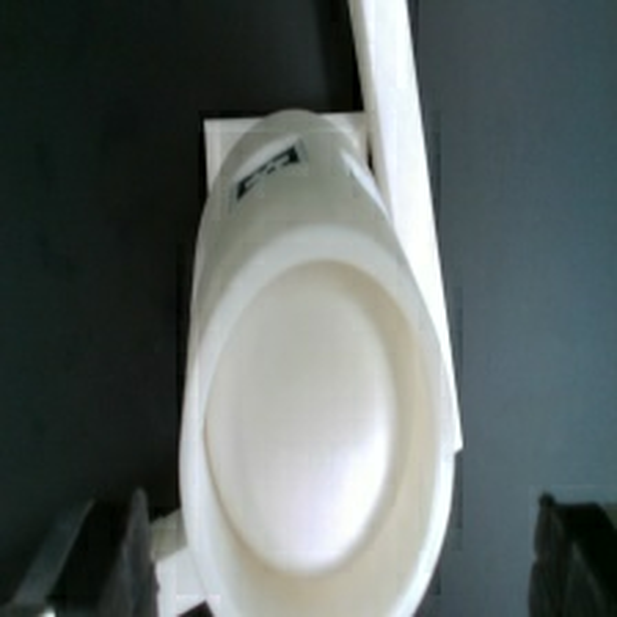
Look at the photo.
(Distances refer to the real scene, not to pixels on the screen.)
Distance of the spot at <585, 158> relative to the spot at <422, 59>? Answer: Around 10.4 centimeters
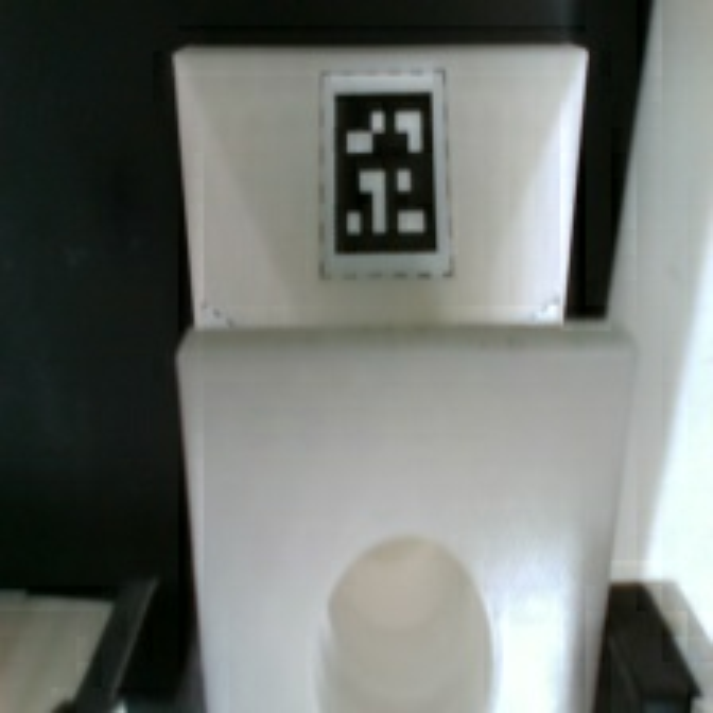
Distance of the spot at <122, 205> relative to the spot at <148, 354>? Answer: Around 2.1 centimeters
